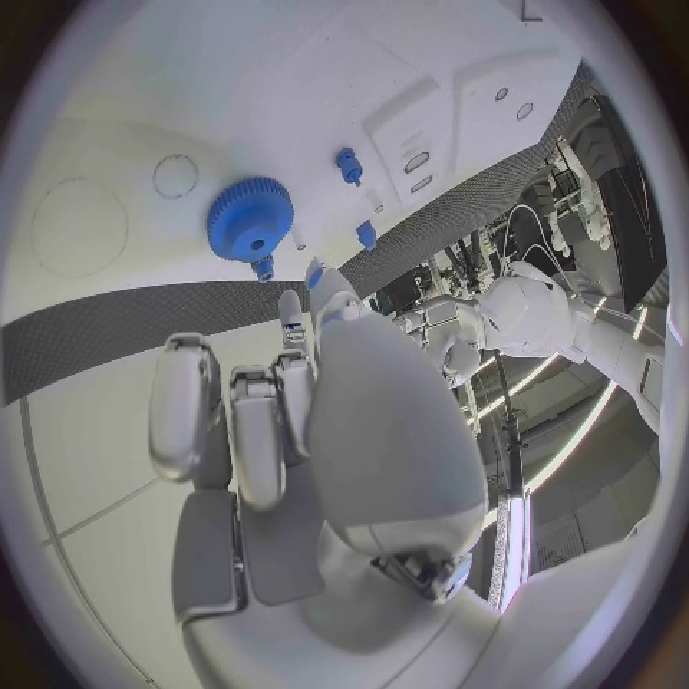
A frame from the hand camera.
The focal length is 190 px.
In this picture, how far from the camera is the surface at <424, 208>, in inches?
9.5 in

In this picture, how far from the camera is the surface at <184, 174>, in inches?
2.6 in

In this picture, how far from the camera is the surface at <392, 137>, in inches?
3.9 in

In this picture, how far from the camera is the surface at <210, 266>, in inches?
5.8 in

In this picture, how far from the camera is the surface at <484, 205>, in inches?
12.1 in

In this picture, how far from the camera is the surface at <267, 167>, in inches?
3.7 in

